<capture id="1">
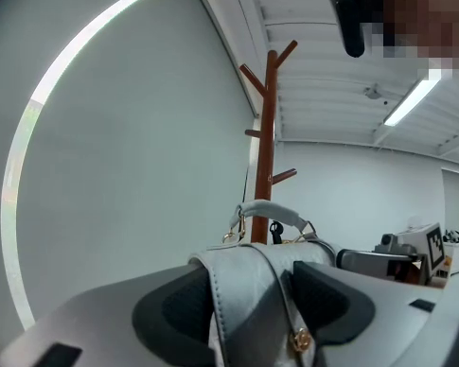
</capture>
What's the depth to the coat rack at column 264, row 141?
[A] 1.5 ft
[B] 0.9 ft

[B]

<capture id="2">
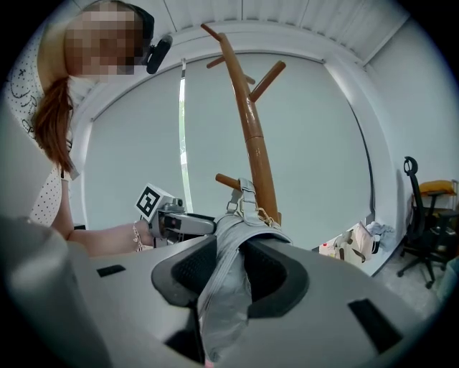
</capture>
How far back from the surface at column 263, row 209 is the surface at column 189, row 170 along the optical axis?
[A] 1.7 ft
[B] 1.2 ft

[A]

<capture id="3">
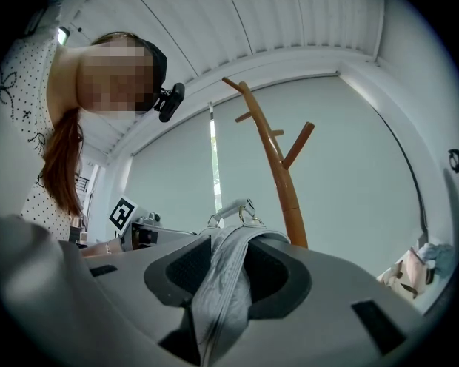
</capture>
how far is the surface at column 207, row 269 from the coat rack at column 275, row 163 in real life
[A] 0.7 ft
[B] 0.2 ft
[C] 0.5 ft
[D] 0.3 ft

[A]

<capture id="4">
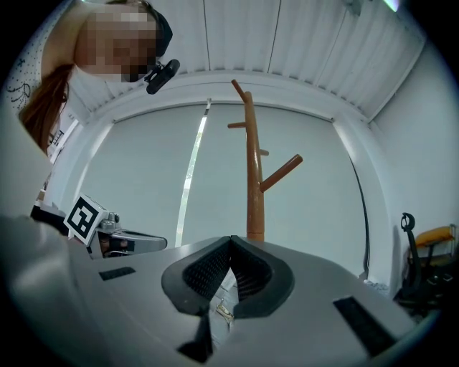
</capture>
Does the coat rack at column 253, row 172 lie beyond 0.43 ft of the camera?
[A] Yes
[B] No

[A]

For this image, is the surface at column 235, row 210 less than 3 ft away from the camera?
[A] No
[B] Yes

[B]

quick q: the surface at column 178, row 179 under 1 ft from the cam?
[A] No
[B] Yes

[A]

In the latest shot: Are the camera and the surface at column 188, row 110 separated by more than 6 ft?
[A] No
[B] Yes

[A]

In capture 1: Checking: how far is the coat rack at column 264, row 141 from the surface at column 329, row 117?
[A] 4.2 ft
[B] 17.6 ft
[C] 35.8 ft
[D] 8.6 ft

[D]

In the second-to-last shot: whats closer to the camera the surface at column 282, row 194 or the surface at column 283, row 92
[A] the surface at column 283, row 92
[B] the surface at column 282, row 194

[B]

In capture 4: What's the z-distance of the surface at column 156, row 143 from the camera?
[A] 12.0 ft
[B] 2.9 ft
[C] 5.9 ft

[B]

